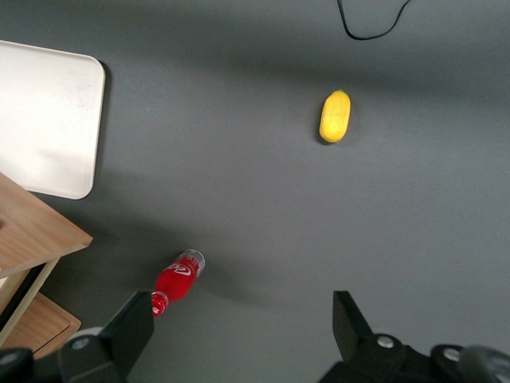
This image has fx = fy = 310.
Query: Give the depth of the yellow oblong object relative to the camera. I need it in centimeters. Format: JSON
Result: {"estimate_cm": 51}
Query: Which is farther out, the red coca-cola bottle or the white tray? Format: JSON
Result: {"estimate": "white tray"}
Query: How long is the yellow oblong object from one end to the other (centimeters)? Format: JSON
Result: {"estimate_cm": 9}
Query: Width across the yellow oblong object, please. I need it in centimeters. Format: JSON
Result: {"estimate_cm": 4}
